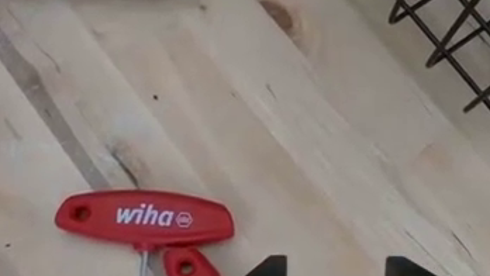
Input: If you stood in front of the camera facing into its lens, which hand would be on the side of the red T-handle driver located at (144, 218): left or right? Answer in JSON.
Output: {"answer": "right"}
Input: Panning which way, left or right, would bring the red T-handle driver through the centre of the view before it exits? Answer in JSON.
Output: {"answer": "left"}
